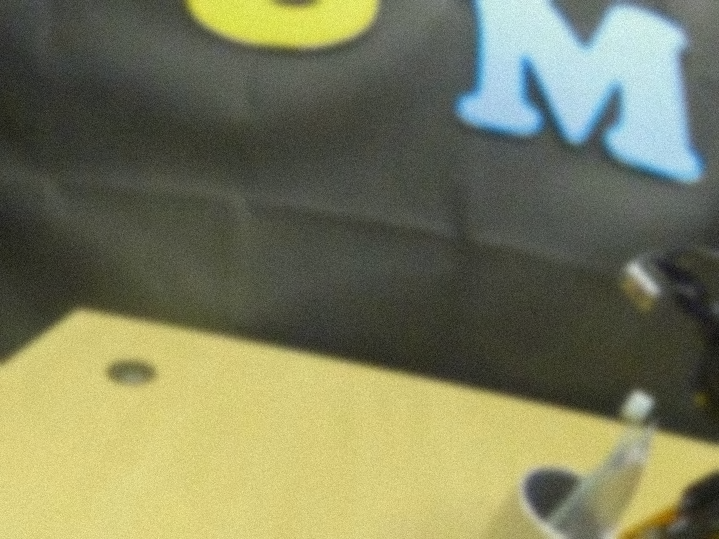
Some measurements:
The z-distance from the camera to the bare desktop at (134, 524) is 332 millimeters.
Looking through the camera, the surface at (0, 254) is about 850 millimeters away.
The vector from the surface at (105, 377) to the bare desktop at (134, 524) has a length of 259 millimeters.
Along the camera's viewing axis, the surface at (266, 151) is 862 millimeters out.
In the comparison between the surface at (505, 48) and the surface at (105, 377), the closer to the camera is the surface at (105, 377).
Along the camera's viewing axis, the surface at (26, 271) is 860 millimeters out.
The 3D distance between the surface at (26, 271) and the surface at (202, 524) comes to 743 millimeters.
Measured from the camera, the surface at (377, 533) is 399 millimeters away.
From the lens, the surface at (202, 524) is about 355 millimeters away.
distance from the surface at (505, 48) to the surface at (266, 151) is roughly 474 millimeters
